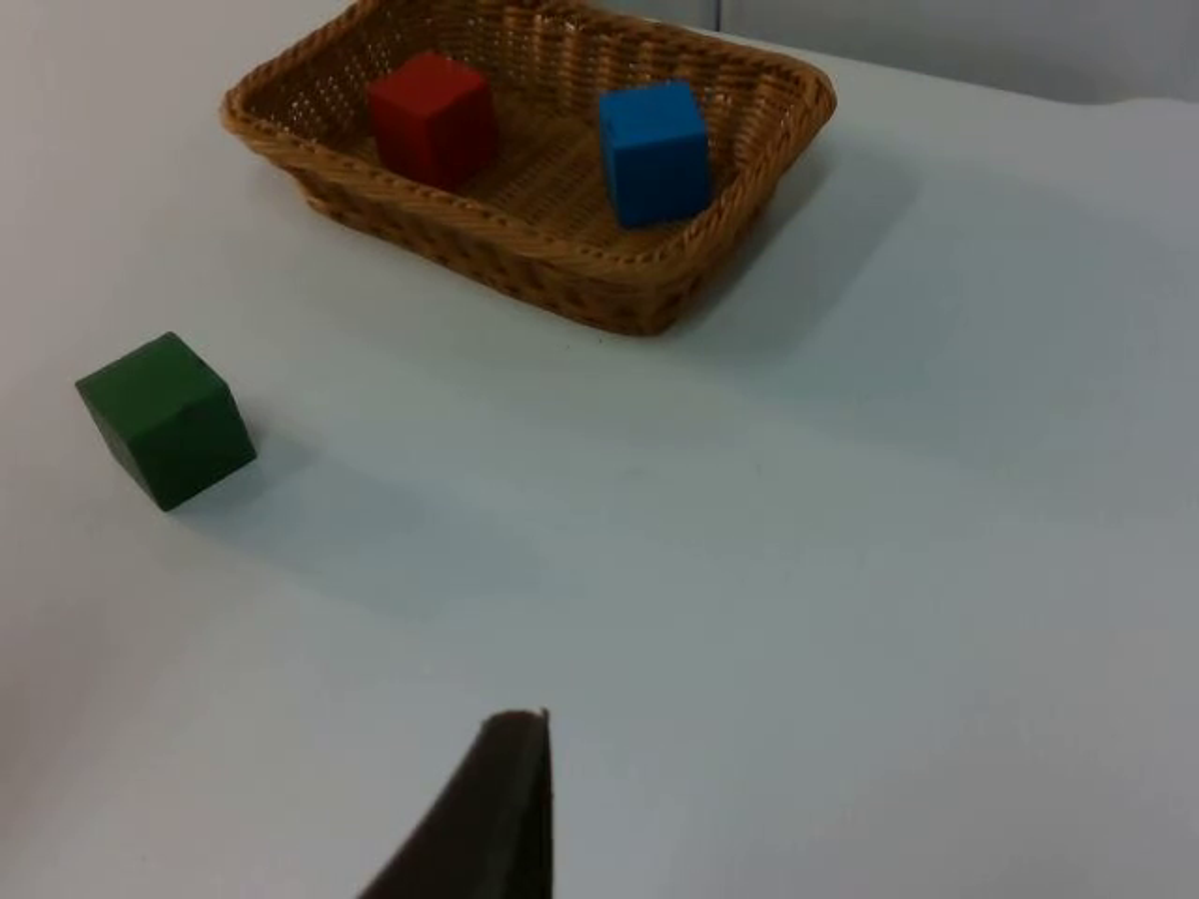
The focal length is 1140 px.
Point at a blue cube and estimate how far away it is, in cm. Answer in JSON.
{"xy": [651, 126], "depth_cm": 58.2}
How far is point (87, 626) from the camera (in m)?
0.476
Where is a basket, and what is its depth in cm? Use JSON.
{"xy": [531, 229], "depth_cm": 53.6}
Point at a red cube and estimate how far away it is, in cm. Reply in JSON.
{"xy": [431, 107], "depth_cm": 60.8}
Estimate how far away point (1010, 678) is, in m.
0.438
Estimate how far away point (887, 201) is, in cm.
63.5
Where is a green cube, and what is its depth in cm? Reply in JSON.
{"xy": [163, 411], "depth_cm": 48.9}
